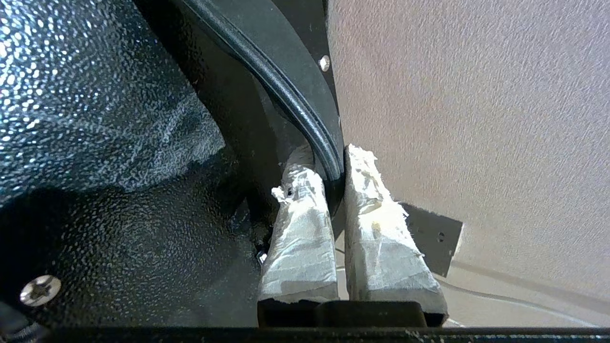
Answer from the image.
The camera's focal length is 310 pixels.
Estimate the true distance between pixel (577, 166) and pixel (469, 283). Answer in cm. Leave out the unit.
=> 28.3
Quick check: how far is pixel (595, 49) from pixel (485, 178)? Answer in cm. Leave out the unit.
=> 15.0
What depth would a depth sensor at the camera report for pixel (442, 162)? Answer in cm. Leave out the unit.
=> 33.2
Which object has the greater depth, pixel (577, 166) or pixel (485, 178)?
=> pixel (485, 178)
